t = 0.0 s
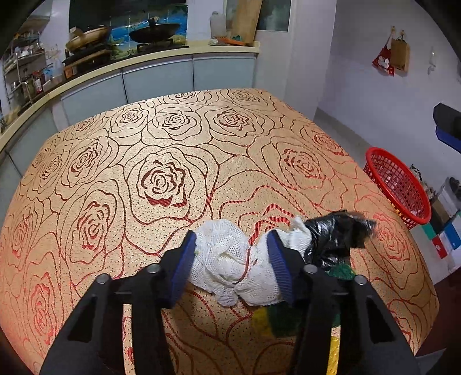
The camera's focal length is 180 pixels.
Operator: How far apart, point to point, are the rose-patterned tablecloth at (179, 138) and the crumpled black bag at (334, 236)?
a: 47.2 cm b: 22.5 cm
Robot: b
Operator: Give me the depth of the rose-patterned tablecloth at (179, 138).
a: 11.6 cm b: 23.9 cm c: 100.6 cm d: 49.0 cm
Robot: b
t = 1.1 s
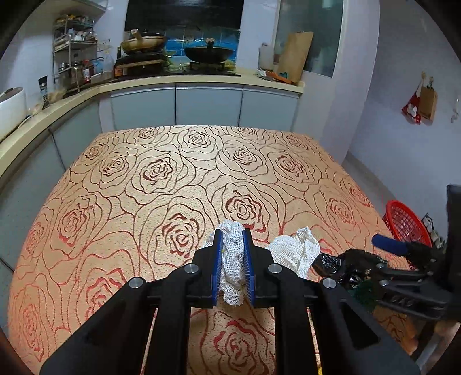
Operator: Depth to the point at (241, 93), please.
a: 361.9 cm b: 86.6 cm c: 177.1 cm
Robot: b
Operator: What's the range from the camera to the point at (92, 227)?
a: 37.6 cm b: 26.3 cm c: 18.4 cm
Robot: c
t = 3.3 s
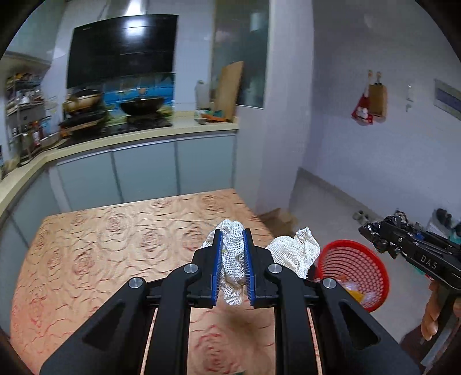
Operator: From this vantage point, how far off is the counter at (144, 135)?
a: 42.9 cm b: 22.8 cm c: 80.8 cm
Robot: c
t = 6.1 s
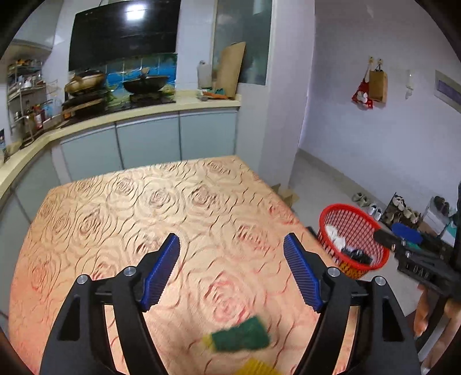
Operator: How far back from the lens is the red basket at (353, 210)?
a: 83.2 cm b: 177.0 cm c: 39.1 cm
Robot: c
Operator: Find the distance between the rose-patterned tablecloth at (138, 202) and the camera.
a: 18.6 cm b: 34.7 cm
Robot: b
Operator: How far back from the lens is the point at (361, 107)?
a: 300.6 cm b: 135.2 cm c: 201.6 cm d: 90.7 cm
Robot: b
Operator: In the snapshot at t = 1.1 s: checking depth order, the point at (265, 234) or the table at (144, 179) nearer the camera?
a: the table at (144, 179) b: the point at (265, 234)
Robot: b
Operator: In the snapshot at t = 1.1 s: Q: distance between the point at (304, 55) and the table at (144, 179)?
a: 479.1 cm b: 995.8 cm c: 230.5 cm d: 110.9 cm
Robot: d
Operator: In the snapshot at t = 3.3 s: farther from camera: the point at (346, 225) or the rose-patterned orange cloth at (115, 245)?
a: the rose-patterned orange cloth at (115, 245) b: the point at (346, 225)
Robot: b
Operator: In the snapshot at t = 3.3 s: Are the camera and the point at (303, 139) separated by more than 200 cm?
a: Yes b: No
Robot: b
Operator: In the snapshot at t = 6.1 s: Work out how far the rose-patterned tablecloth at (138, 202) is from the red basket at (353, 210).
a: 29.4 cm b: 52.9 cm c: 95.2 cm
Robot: b
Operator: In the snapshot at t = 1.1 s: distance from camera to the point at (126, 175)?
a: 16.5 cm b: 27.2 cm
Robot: b
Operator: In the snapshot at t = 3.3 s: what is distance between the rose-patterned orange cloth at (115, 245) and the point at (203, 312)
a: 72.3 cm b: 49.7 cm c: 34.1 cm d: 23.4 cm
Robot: d
